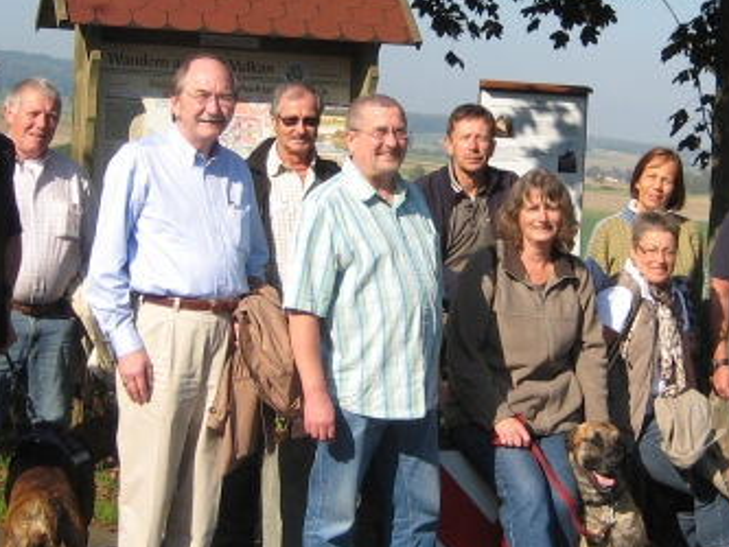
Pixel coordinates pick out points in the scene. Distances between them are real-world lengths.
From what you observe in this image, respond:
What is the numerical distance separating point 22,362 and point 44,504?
103 cm

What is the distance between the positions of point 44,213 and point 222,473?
55.1 inches

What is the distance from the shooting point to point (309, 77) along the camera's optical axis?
791 cm

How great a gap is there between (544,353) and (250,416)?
3.77 ft

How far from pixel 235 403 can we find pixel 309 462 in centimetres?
78

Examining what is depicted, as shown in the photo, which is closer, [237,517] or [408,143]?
[408,143]

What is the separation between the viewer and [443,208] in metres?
6.39

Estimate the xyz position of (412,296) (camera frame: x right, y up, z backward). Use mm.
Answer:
(174, -82, -5215)

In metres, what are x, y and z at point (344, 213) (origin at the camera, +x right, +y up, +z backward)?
(-0.07, 0.22, -5.18)

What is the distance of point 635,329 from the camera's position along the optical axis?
594cm

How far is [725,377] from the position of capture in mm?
6348

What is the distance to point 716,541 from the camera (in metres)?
6.07

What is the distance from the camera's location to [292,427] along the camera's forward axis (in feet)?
18.4

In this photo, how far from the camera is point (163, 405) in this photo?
509cm

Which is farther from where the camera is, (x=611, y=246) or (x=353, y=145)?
(x=611, y=246)

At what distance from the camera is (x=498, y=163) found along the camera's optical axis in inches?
332

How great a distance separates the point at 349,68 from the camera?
7978 millimetres

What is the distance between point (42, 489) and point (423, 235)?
5.22 ft

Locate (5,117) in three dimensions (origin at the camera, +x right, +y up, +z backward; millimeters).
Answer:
(-1470, 648, -6115)

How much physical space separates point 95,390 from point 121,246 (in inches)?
89.5

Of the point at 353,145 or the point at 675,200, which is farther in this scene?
the point at 675,200
